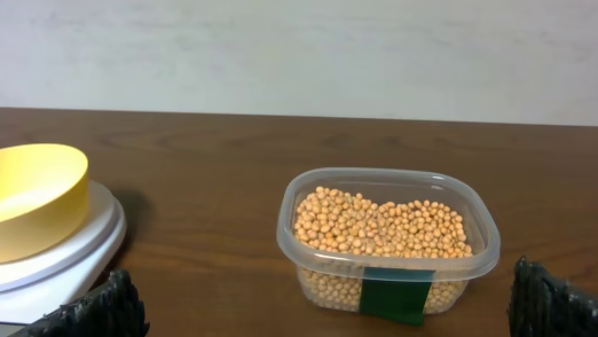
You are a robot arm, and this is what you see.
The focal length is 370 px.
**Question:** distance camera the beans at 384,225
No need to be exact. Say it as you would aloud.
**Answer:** thirty centimetres

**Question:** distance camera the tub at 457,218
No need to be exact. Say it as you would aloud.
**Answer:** thirty-one centimetres

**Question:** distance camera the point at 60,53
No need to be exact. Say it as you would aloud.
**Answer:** sixty centimetres

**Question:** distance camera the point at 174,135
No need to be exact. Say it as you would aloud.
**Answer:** fifty-seven centimetres

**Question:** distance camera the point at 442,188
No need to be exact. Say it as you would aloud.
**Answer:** thirty-two centimetres

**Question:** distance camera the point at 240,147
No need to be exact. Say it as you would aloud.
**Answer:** fifty-four centimetres

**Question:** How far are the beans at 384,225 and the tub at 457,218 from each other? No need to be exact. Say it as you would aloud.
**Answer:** six centimetres

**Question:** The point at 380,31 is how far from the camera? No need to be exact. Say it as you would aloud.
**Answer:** fifty-five centimetres

